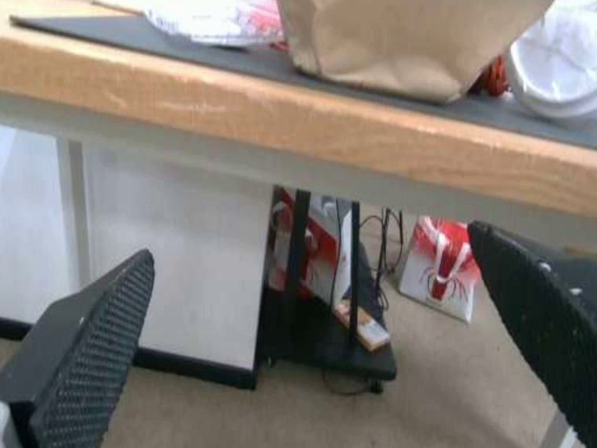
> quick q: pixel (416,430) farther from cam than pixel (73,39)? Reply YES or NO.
YES
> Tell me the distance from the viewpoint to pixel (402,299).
1572 mm
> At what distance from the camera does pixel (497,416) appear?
1178 mm
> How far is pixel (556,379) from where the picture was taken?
84 mm
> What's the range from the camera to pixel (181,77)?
175 mm
